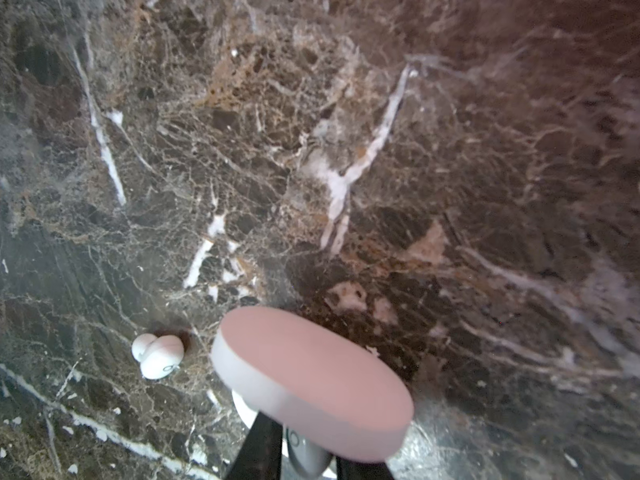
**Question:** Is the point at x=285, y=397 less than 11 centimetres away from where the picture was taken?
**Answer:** yep

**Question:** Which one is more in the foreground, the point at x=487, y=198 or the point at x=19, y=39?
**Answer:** point at x=487, y=198

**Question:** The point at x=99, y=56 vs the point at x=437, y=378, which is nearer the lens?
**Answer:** point at x=437, y=378

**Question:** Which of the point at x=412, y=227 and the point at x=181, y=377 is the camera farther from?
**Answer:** point at x=181, y=377

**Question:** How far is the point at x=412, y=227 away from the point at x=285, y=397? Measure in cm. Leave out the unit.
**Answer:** 7.1

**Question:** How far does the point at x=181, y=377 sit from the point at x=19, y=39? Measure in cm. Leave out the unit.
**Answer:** 20.6

